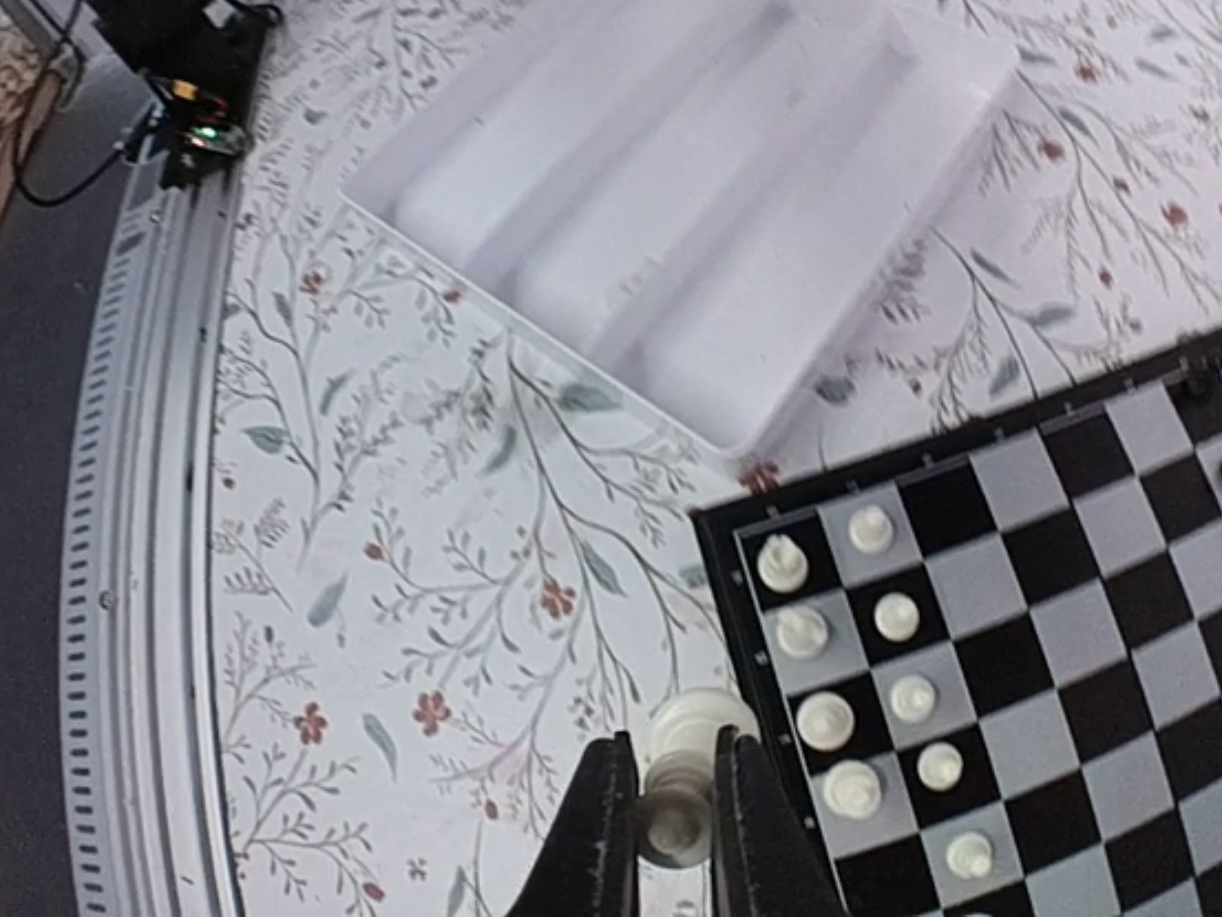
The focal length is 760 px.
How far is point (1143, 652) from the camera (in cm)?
22.8
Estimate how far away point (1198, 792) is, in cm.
20.0
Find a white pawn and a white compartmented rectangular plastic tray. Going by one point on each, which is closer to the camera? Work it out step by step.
White pawn: pixel (781, 557), depth ≈ 26.7 cm
White compartmented rectangular plastic tray: pixel (677, 175), depth ≈ 37.4 cm
Depths: 26.7 < 37.4
Closer to the camera: white pawn
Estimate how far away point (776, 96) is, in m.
0.386
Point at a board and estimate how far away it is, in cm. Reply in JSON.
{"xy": [1134, 646], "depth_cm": 22.9}
